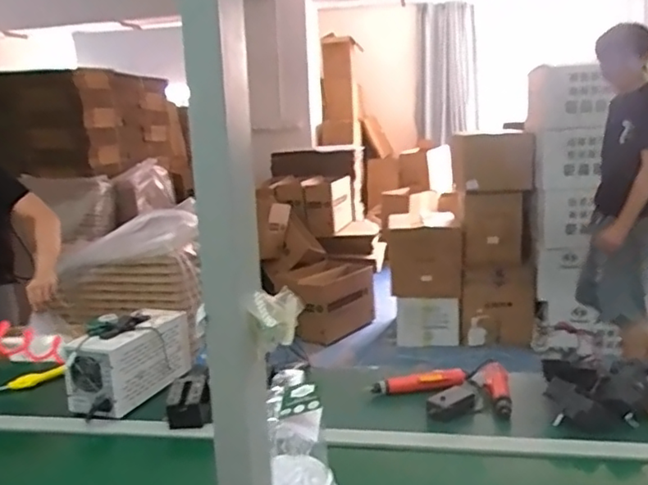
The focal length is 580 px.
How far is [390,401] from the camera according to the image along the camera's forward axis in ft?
4.12

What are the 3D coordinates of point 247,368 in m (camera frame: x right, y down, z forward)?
(-0.090, 0.147, 0.682)

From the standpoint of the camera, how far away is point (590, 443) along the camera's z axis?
3.307 feet

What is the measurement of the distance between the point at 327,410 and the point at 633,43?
6.828 ft

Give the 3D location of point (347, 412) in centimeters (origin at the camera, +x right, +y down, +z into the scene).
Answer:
(4.8, 35.0, 119.6)

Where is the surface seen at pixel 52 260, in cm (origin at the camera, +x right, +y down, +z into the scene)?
(-91.2, 5.9, 195.3)

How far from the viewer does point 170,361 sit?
1.34 meters

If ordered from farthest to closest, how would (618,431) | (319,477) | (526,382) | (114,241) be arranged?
(114,241) > (526,382) > (618,431) > (319,477)

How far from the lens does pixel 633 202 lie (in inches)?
93.57

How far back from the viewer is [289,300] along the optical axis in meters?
0.68

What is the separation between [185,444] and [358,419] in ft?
1.13

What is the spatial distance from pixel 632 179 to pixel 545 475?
6.057 feet

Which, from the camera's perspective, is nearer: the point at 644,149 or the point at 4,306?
the point at 4,306

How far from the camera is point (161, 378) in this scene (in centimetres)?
130.9

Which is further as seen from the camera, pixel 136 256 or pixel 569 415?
pixel 136 256

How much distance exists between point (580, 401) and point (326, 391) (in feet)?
1.61

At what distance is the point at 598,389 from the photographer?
3.567 ft

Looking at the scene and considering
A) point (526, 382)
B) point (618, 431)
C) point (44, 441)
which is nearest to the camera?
point (618, 431)

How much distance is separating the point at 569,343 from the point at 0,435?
120.1 centimetres

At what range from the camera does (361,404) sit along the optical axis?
1219mm

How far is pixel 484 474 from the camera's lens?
109.3cm

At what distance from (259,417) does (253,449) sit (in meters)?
0.04

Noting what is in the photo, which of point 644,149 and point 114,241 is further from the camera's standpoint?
point 644,149
